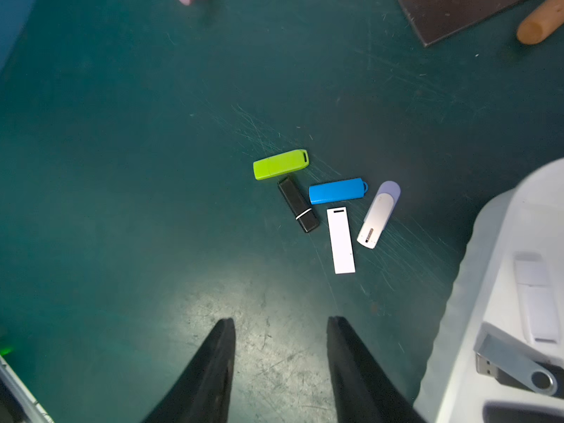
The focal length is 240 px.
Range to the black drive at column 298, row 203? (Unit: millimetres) Roughly 237 mm
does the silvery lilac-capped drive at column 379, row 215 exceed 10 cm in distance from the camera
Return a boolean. True
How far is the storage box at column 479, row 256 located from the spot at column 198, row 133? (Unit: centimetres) Roughly 29 cm
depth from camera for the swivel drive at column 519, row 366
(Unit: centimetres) Roughly 18 cm
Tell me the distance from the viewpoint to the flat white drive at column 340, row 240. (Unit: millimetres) Roughly 228 mm
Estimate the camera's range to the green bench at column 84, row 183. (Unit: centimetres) Roughly 31 cm
